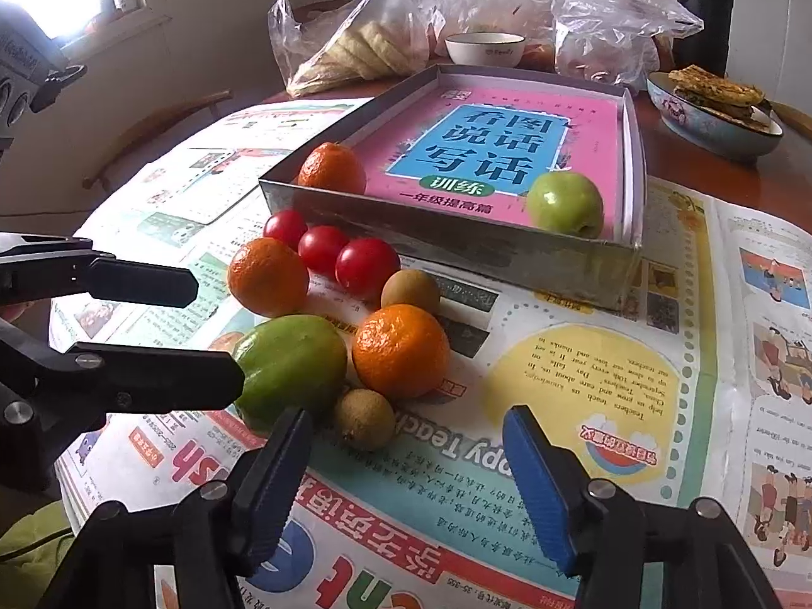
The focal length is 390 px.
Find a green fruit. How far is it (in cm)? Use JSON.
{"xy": [565, 200], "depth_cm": 16.7}
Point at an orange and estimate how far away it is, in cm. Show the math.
Pixel: (401, 348)
Opposite edges: (352, 351), (449, 351)
Span in the image = 449 - 352 = 97 px
Real span ≈ 3.7 cm
Distance from the camera = focal length · real span / span in the image = 390 · 3.7 / 97 = 14.9 cm
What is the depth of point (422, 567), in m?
0.111
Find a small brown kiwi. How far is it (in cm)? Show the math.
Pixel: (362, 416)
Opposite edges: (347, 391), (382, 446)
Span in the image = √((382 - 347)² + (446 - 391)²) = 65 px
Real span ≈ 2.4 cm
Distance from the camera = focal length · real span / span in the image = 390 · 2.4 / 65 = 14.4 cm
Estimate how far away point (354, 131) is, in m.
0.303
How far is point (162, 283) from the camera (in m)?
0.151
